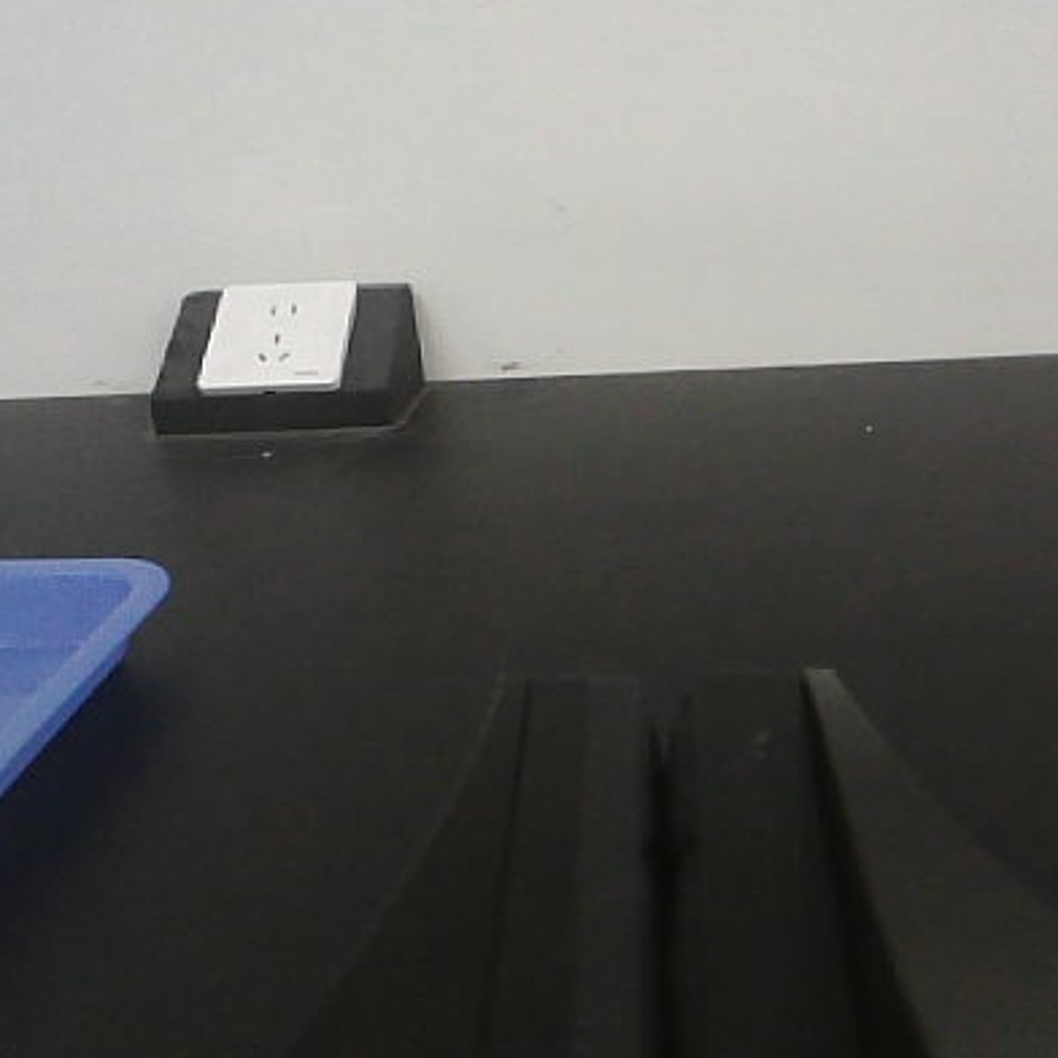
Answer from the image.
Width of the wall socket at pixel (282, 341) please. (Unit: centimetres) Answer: 8.8
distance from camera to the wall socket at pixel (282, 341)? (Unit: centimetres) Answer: 83.2
